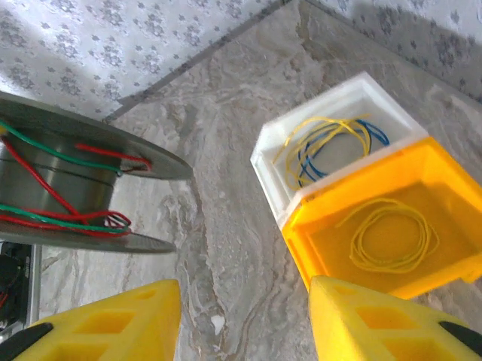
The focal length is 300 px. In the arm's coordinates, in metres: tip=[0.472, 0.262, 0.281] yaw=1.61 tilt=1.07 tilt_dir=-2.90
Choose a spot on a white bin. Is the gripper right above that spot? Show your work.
White bin: at (358, 95)
Where the gripper would land: (334, 348)
Error right in the image ≈ 0.088 m
Error up in the image ≈ 0.270 m
Image right, in the arm's axes = (cos(yaw), sin(yaw)) = (cos(1.61), sin(1.61)) = (-0.039, 0.999)
Image up, in the arm's axes = (-sin(yaw), cos(yaw)) = (-0.999, -0.039)
Move = error right × image right + error up × image up = 0.088 × (-0.039, 0.999) + 0.270 × (-0.999, -0.039) = (-0.273, 0.077) m
New position = tip + move = (0.472, 0.262) + (-0.273, 0.077) = (0.199, 0.339) m
Distance to move = √((-0.273)² + 0.077²) = 0.284 m
Lined up (within 0.02 m)? 0.284 ≥ 0.02, so no
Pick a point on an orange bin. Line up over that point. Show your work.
Orange bin: at (420, 177)
Where the gripper would land: (334, 348)
Error right in the image ≈ 0.127 m
Error up in the image ≈ 0.159 m
Image right, in the arm's axes = (cos(yaw), sin(yaw)) = (cos(1.61), sin(1.61)) = (-0.039, 0.999)
Image up, in the arm's axes = (-sin(yaw), cos(yaw)) = (-0.999, -0.039)
Move = error right × image right + error up × image up = 0.127 × (-0.039, 0.999) + 0.159 × (-0.999, -0.039) = (-0.164, 0.121) m
New position = tip + move = (0.472, 0.262) + (-0.164, 0.121) = (0.308, 0.383) m
Distance to move = √((-0.164)² + 0.121²) = 0.204 m
Lined up before the move (within 0.02 m)? 0.204 ≥ 0.02, so no
